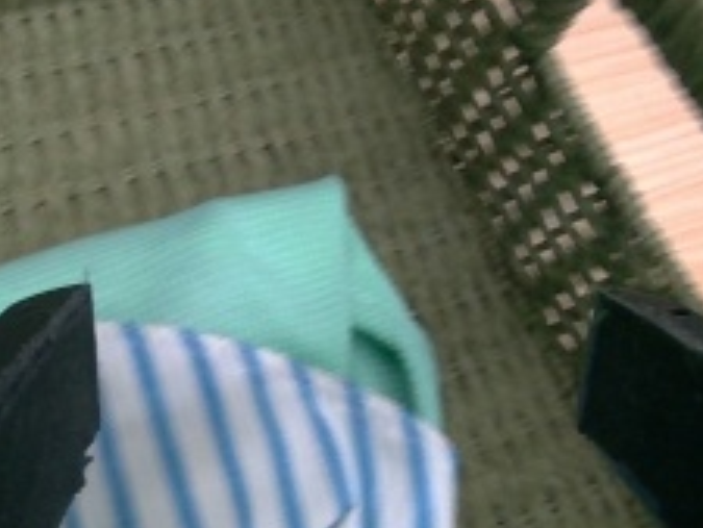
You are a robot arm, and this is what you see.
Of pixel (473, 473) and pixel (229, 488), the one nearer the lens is pixel (229, 488).
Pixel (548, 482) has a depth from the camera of 216 mm.
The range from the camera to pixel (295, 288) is 207 mm.
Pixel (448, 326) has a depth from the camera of 230 mm.
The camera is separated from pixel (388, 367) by 215 mm.
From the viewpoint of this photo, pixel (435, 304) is 232 mm away.
